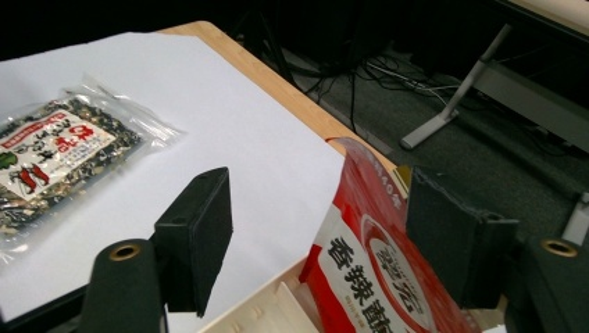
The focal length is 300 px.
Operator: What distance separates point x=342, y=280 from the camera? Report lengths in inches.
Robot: Approximately 9.8 inches.
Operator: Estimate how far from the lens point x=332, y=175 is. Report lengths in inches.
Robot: It's 17.5 inches away.
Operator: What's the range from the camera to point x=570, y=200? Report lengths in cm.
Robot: Estimated at 147.0 centimeters.
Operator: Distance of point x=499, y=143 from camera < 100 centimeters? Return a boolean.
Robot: False
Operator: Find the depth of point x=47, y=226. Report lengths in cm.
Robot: Depth: 32.1 centimeters.
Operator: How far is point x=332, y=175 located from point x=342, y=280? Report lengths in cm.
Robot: Just about 21.1 centimeters.
